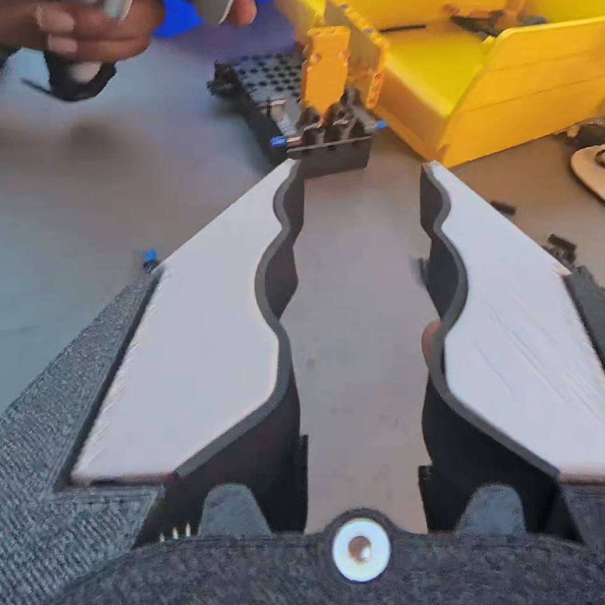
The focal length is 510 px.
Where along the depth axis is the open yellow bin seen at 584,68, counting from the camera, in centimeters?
29.7 centimeters.
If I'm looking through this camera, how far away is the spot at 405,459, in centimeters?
20.8 centimeters.
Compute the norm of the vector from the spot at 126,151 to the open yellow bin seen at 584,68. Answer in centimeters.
29.1 centimeters.
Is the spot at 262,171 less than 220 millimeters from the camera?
No.
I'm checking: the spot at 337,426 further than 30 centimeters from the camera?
No.
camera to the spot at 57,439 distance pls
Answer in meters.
0.074 meters.
